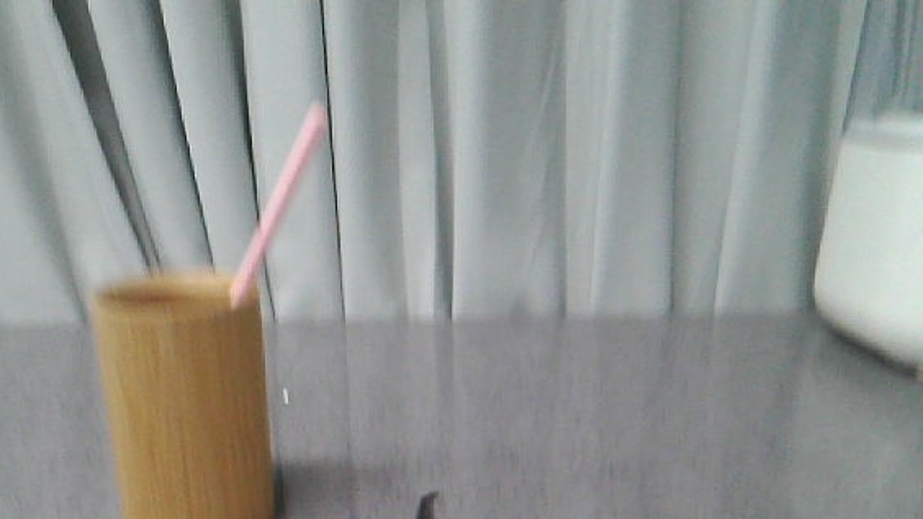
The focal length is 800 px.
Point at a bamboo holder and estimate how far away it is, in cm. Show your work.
Pixel: (182, 352)
Edge pixels: (110, 428), (266, 406)
Apparent span = √((266 − 110)² + (428 − 406)²) = 158 px
Actual span ≈ 7.5 cm
Depth = focal length × actual span / apparent span = 800 × 7.5 / 158 = 38.0 cm
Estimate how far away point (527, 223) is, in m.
0.780
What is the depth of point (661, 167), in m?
0.744
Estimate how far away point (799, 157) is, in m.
0.737
